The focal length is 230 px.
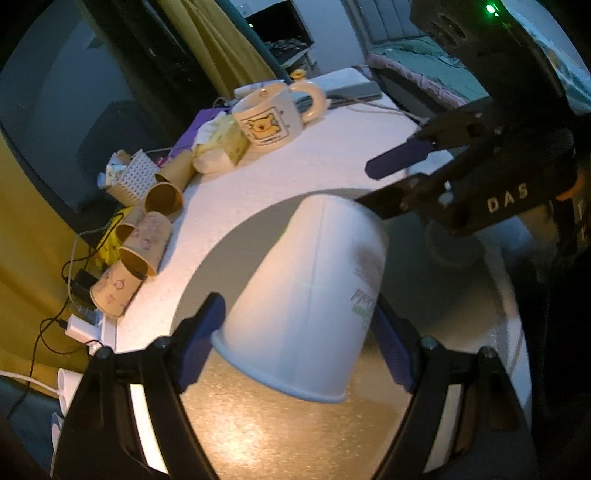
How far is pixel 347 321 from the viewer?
0.249 ft

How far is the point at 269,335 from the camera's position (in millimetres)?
69

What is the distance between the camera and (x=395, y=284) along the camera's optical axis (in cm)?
15.3

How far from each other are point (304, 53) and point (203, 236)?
4.985 ft

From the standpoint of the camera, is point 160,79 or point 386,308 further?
point 160,79

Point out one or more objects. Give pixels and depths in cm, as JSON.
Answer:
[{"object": "white paper cup", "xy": [306, 299], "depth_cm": 7.5}]

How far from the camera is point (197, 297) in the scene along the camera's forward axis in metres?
0.23

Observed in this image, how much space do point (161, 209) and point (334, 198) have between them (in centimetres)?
35.4

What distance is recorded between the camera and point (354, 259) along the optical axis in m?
0.09

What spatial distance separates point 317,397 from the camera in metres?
0.06

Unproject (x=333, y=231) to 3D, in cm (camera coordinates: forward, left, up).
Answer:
(9.0, -1.6, 0.3)

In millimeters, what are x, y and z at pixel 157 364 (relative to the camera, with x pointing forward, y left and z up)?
(56, 45, -42)

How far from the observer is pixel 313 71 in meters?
1.33

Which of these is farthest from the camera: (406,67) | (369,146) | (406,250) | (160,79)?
(406,67)

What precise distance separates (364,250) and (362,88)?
0.39m

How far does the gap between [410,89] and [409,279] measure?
4.627 feet

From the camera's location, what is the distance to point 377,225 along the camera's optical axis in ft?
0.33

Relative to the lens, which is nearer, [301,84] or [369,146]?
[369,146]
